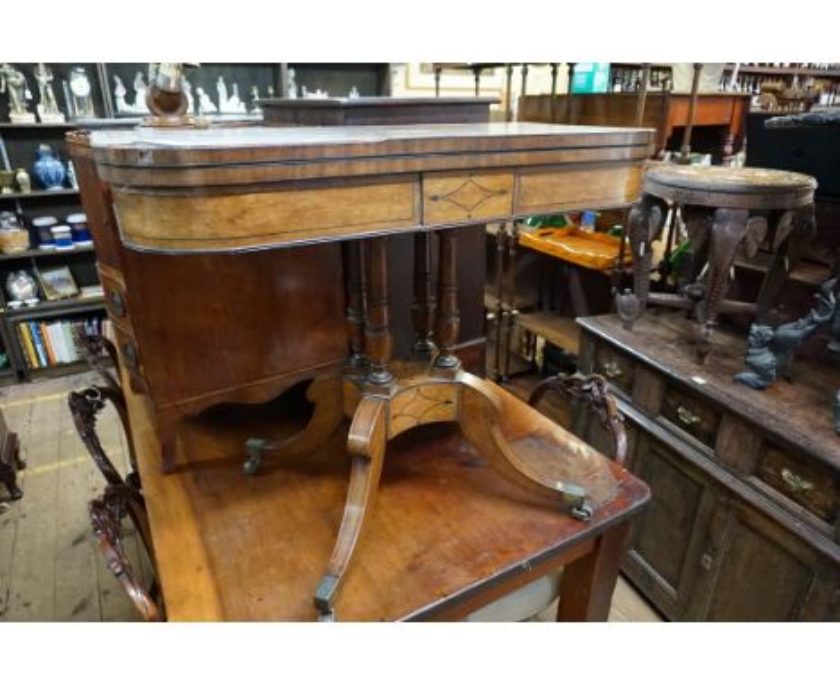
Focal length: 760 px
From the camera's viewpoint, the farther of the statue on shelf at (783, 341) and the small figurine at (47, 95) is the small figurine.
Based on the photo, the length of the small figurine at (47, 95) is estimated at 0.8 feet.
The statue on shelf at (783, 341) lies at a distance from the small figurine at (47, 95) of about 8.9 feet.
